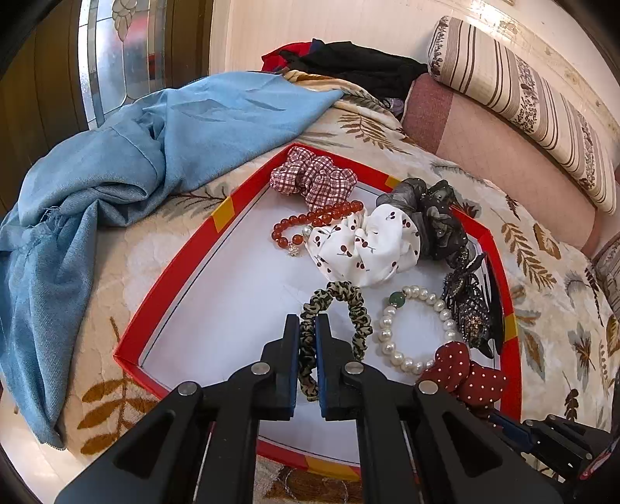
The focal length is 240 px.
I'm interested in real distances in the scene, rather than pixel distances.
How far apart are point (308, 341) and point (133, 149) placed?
241 millimetres

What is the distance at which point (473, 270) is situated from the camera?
15.9cm

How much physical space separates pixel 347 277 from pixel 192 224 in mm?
140

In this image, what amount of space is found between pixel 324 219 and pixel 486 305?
0.464 feet

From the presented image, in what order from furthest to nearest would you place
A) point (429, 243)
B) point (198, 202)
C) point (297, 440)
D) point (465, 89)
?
point (465, 89)
point (198, 202)
point (429, 243)
point (297, 440)

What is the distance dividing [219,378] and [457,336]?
0.17 meters

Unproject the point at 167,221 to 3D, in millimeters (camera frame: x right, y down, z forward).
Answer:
(-127, -34, 186)

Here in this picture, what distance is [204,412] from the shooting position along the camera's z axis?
0.200 ft

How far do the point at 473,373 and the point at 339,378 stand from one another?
95mm

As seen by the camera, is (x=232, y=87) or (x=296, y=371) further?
(x=232, y=87)

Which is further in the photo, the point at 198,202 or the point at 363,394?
the point at 198,202

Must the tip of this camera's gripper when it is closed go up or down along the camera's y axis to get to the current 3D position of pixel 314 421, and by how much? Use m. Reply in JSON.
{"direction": "down", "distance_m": 0.056}

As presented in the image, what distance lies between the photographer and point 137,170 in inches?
6.37

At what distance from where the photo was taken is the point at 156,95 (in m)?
0.38

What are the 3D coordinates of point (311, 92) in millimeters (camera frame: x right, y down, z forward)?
(7, -374, 439)

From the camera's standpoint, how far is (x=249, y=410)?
0.06 meters

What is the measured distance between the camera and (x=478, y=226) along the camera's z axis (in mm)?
235

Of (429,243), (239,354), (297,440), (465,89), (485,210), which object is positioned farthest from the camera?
(465,89)

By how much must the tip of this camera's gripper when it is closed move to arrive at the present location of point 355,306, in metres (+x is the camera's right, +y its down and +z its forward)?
(0.028, -0.007, 0.005)

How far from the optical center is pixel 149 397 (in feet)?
0.33

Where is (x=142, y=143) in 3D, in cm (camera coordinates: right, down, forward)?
(-18.0, -12.6, 18.9)

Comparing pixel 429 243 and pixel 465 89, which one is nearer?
pixel 429 243

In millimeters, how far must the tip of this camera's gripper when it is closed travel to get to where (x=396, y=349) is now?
65

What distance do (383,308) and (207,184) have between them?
0.21 m

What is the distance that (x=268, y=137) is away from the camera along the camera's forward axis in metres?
0.29

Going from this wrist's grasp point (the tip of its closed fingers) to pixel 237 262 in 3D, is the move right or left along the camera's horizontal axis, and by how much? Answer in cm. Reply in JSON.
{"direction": "left", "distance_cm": 5.1}

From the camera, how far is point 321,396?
73 mm
